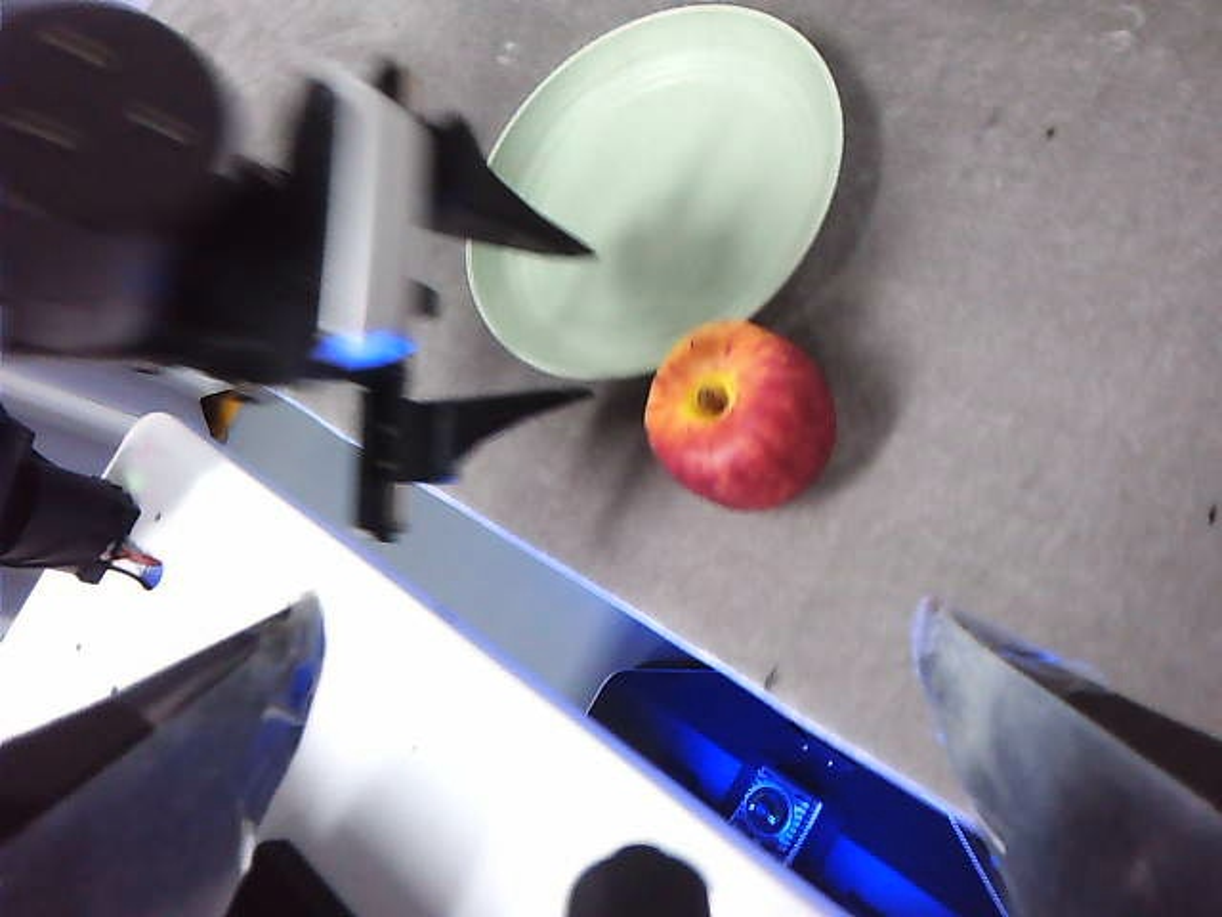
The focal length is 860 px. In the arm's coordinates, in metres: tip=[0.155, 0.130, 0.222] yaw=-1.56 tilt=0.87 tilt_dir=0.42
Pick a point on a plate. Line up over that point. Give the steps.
Plate: pixel (659, 182)
Going straight down, the gripper lands at: (870, 741)
Offset right in the image: about -0.077 m
Offset up in the image: about 0.273 m
Image right, in the arm's axes = (cos(yaw), sin(yaw)) = (cos(-1.56), sin(-1.56)) = (0.011, -1.000)
Image up, in the arm's axes = (-sin(yaw), cos(yaw)) = (1.000, 0.011)
Move = offset right * image right + offset up * image up = -0.077 * (0.011, -1.000) + 0.273 * (1.000, 0.011) = (0.272, 0.080) m
Goal = tip + move = (0.155, 0.130) + (0.272, 0.080) = (0.427, 0.210) m
Distance to move = sqrt(0.272^2 + 0.080^2) = 0.284 m
Already lined up (within 0.02 m)? 0.284 >= 0.02, so no
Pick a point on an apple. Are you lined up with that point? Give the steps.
Apple: pixel (743, 411)
Going straight down, the gripper lands at: (870, 741)
Offset right in the image: about -0.023 m
Offset up in the image: about 0.107 m
Image right, in the arm's axes = (cos(yaw), sin(yaw)) = (cos(-1.56), sin(-1.56)) = (0.011, -1.000)
Image up, in the arm's axes = (-sin(yaw), cos(yaw)) = (1.000, 0.011)
Move = offset right * image right + offset up * image up = -0.023 * (0.011, -1.000) + 0.107 * (1.000, 0.011) = (0.107, 0.024) m
Goal = tip + move = (0.155, 0.130) + (0.107, 0.024) = (0.262, 0.154) m
Distance to move = sqrt(0.107^2 + 0.024^2) = 0.110 m
Lined up (within 0.02 m)? 0.110 >= 0.02, so no
